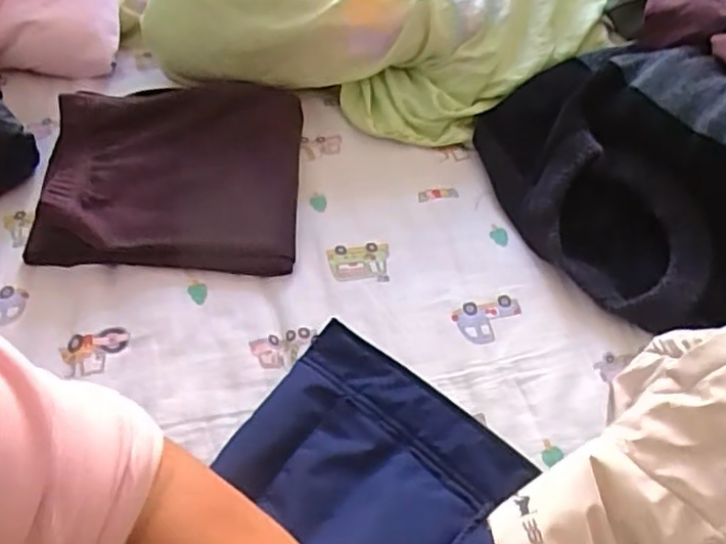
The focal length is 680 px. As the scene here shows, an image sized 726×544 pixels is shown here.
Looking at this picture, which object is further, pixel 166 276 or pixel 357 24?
pixel 357 24

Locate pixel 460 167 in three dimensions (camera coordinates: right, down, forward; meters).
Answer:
(0.107, -0.115, 0.748)

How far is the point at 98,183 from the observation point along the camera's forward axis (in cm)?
67.8

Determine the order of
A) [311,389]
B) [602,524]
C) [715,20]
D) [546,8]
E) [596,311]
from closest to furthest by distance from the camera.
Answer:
1. [602,524]
2. [311,389]
3. [596,311]
4. [715,20]
5. [546,8]

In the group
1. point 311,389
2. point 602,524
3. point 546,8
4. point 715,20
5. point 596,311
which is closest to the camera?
point 602,524

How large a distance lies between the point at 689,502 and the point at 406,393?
0.754 ft

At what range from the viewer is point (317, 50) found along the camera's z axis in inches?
29.51

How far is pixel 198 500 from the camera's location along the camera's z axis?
11.86 inches

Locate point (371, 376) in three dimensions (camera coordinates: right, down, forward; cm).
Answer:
(0.7, 8.8, 57.3)

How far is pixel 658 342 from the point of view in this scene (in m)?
0.51

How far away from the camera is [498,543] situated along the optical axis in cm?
37.1

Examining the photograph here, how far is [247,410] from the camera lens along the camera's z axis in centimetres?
56.0

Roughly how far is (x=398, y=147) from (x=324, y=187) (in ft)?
0.34

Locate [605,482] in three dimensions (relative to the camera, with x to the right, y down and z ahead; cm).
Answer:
(14.1, 12.2, 39.7)

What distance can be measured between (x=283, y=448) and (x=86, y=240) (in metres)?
0.27

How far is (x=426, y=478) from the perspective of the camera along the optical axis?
522mm

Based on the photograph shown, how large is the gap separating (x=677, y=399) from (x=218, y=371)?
355 millimetres

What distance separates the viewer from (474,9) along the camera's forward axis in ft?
2.46

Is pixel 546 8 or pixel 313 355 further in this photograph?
pixel 546 8

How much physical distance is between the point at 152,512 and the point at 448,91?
0.60 m

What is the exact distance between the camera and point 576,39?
81.6cm

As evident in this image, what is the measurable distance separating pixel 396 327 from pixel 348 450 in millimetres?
128

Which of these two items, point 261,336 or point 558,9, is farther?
point 558,9
